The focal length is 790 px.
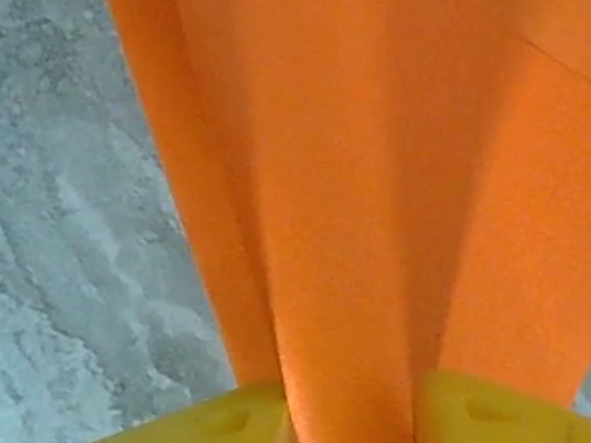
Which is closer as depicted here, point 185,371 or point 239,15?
point 239,15

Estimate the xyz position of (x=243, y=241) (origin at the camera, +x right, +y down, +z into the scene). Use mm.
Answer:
(-6, 2, 95)

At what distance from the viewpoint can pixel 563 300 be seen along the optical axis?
0.349ft

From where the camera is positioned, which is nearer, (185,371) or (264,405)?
(264,405)

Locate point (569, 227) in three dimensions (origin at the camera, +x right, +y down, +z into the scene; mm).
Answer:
(37, 1, 105)

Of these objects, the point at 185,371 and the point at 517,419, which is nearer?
the point at 517,419

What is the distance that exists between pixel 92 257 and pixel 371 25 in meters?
0.05

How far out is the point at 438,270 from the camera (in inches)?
3.98

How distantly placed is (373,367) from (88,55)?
57 mm

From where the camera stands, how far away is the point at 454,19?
0.10 meters

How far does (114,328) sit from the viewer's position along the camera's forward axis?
11.1 cm

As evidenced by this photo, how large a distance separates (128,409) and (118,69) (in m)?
0.05

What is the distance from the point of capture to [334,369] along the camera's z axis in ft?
0.32

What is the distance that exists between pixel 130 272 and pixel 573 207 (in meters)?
0.06

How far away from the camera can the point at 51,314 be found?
111 mm

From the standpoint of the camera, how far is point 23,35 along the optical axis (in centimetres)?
11.0

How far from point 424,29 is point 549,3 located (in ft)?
0.06

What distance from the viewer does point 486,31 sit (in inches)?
4.01

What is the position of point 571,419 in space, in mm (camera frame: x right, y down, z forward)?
(27, 19, 79)

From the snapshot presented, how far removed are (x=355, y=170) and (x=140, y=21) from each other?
1.34 inches

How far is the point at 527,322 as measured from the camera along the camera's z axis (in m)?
0.11
